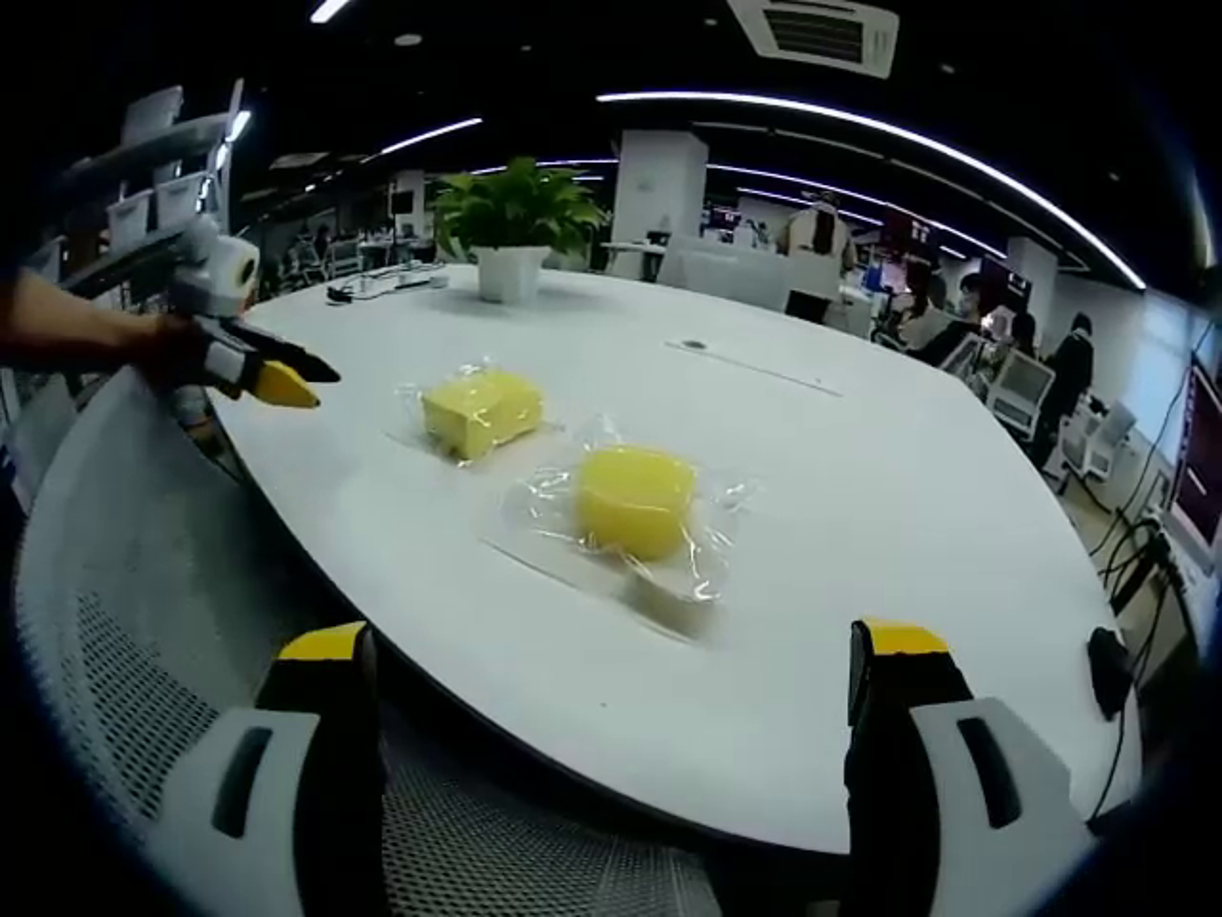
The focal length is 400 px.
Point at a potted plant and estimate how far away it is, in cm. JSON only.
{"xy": [524, 211], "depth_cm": 68.7}
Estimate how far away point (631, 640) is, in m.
0.195
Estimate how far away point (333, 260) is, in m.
4.160
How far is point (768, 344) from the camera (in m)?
0.704
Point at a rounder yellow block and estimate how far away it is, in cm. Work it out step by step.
Position in the image: (634, 491)
Endpoints: (577, 490), (686, 511)
Apparent size = sqrt((686 - 577)^2 + (511 - 490)^2) = 111 px
Physical size: about 6.6 cm
Distance from the camera = focal length * physical size / apparent size = 400 * 6.6 / 111 = 23.8 cm
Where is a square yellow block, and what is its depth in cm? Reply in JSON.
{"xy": [478, 411], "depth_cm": 30.9}
